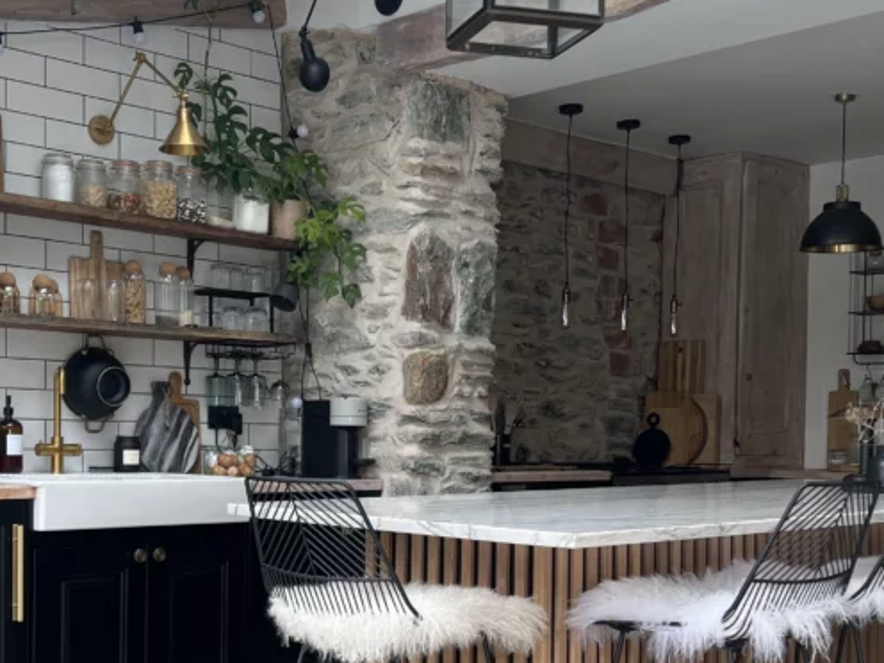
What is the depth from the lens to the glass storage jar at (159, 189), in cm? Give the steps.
Edges: (159, 159), (159, 218)
Physical span across the line of sight ≈ 21.8 cm
Span in the image = 218 - 159 = 59 px
Focal length ≈ 1400 px
Distance = focal length * physical span / span in the image = 1400 * 21.8 / 59 = 517.3 cm
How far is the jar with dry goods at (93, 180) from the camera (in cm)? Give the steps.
Edges: (92, 158), (92, 209)
Physical span across the line of sight ≈ 18.3 cm
Span in the image = 209 - 158 = 51 px
Distance = focal length * physical span / span in the image = 1400 * 18.3 / 51 = 502.4 cm
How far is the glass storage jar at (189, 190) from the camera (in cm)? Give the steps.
Edges: (189, 163), (192, 223)
Physical span across the line of sight ≈ 23.3 cm
Span in the image = sqrt((192 - 189)^2 + (223 - 163)^2) = 60 px
Distance = focal length * physical span / span in the image = 1400 * 23.3 / 60 = 543.7 cm
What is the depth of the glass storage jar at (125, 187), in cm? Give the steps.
Edges: (126, 160), (124, 213)
Physical span across the line of sight ≈ 19.9 cm
Span in the image = sqrt((126 - 124)^2 + (213 - 160)^2) = 53 px
Distance = focal length * physical span / span in the image = 1400 * 19.9 / 53 = 525.7 cm
